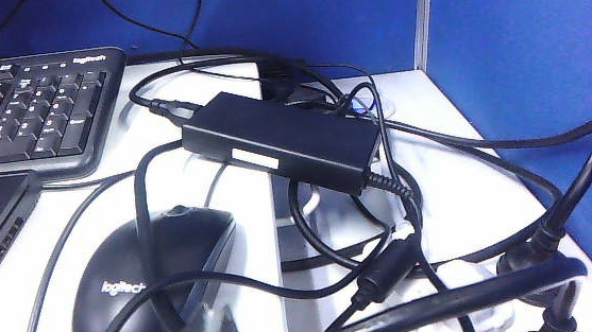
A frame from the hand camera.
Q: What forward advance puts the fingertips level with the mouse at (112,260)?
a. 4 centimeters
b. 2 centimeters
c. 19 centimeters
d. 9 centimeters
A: d. 9 centimeters
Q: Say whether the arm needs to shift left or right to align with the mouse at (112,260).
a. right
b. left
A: b. left
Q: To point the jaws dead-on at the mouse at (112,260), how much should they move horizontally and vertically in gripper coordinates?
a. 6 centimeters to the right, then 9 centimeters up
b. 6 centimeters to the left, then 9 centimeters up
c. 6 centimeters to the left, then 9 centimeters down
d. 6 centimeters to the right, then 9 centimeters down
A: c. 6 centimeters to the left, then 9 centimeters down
